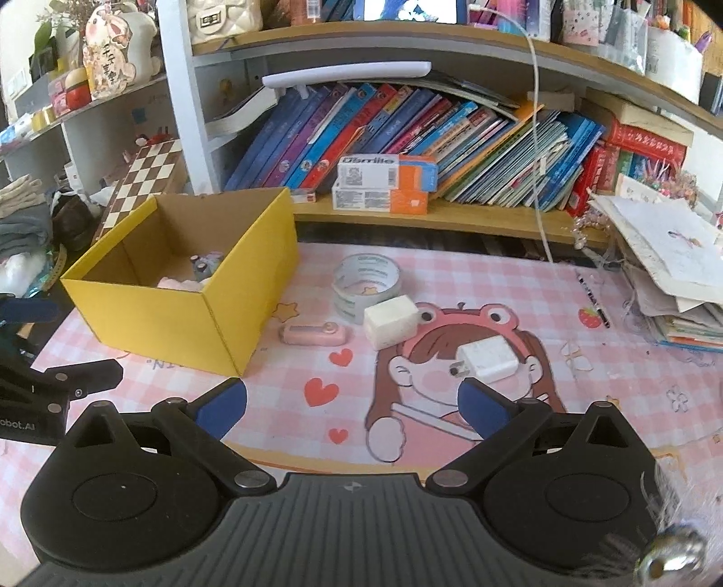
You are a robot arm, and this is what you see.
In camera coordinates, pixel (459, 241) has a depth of 21.2 inches.
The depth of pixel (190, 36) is 13.2 inches.
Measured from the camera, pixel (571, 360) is 13.0 inches away.
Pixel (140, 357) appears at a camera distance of 14.2 inches.
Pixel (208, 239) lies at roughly 19.2 inches from the camera.
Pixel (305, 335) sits 14.4 inches from the camera.
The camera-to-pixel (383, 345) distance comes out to 14.1 inches.
